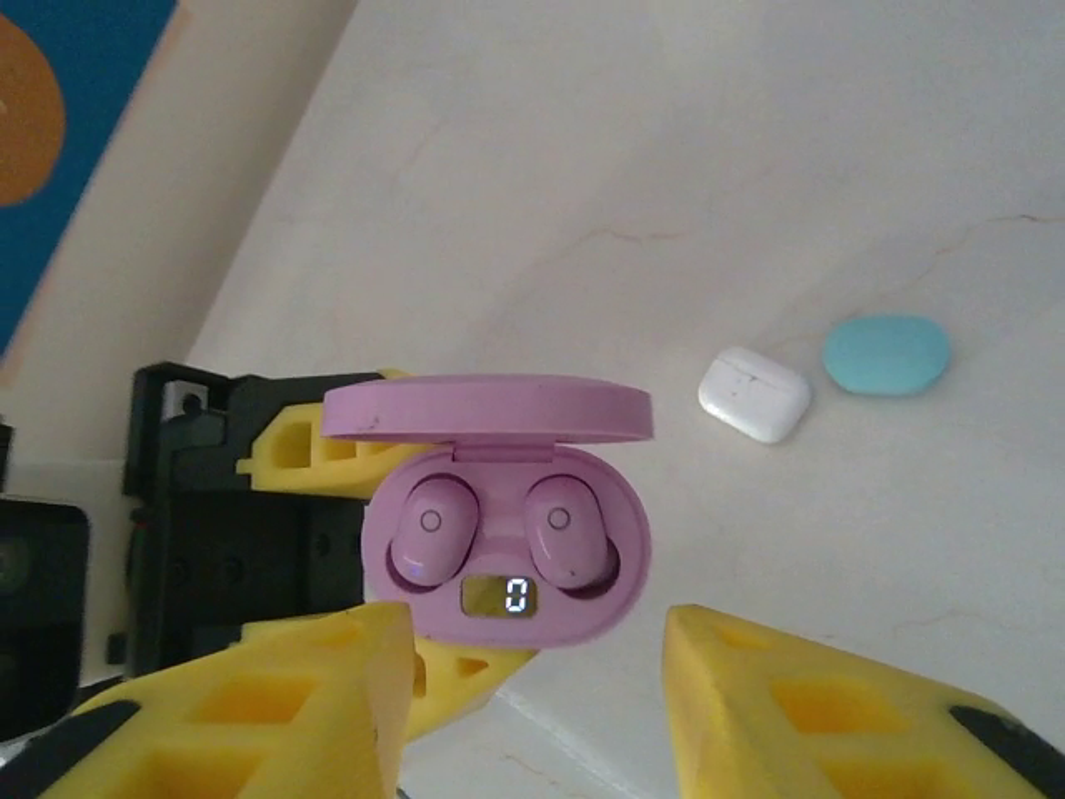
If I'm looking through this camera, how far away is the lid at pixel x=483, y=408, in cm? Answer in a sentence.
Relative to the camera, the lid at pixel x=483, y=408 sits at a depth of 10.0 cm.

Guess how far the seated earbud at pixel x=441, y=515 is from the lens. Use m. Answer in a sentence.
Seen from the camera, the seated earbud at pixel x=441, y=515 lies at a depth of 0.127 m.

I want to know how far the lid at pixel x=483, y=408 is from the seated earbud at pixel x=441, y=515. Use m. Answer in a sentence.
Measured point to point, the lid at pixel x=483, y=408 and the seated earbud at pixel x=441, y=515 are 0.035 m apart.

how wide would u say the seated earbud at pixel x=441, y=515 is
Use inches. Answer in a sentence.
The seated earbud at pixel x=441, y=515 has a width of 0.6 in.

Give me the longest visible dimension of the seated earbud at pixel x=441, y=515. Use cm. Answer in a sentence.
The longest measurement of the seated earbud at pixel x=441, y=515 is around 2.1 cm.

